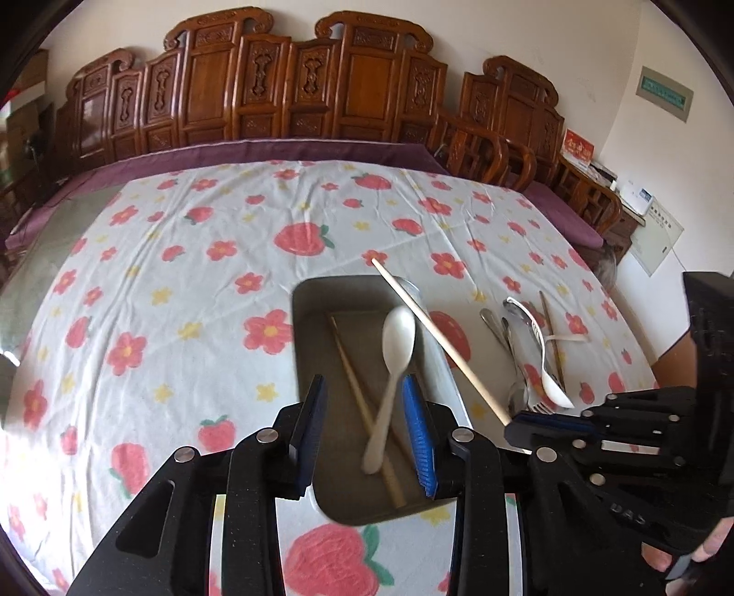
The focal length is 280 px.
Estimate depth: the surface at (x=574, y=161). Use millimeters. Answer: 1205 millimeters
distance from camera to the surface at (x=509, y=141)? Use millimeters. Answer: 753 millimeters
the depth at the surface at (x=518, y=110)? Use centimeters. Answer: 103.0 centimeters
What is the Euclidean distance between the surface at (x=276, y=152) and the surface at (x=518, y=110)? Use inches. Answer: 48.3 inches
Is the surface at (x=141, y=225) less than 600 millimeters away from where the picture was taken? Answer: Yes
